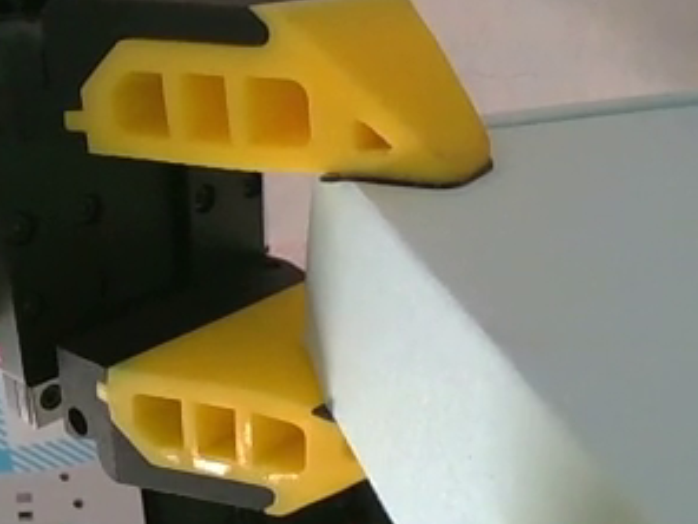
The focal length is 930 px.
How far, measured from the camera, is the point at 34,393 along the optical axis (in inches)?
7.47

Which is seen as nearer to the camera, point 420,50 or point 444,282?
point 444,282

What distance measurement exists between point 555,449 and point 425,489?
0.036 metres

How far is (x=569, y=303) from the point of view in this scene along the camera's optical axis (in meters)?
0.108

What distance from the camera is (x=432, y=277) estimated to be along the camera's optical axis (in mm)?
114

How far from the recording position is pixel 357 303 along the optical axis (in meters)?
0.140

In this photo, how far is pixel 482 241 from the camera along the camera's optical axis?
0.123 metres

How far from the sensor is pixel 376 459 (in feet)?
0.453

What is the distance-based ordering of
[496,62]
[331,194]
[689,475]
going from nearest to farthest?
[689,475]
[331,194]
[496,62]

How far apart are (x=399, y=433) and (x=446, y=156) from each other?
4.2 cm

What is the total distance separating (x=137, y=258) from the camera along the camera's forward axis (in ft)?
0.652

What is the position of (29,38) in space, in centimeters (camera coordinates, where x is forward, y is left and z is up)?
(15.8, 5.4, 3.8)

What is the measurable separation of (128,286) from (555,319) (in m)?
0.117

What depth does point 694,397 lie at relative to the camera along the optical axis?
90 millimetres

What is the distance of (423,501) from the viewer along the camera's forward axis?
4.81 inches

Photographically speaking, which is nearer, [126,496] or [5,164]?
[5,164]

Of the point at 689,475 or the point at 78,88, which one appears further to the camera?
the point at 78,88

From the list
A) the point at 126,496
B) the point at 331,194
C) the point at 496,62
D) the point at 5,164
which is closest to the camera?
the point at 331,194

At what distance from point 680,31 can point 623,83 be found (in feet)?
0.092

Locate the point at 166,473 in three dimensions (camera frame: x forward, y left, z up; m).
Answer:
(0.174, 0.034, -0.040)

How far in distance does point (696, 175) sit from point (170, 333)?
101 millimetres

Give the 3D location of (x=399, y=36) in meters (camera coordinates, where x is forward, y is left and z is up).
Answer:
(0.150, -0.008, 0.036)

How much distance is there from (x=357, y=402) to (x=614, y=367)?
0.056 m
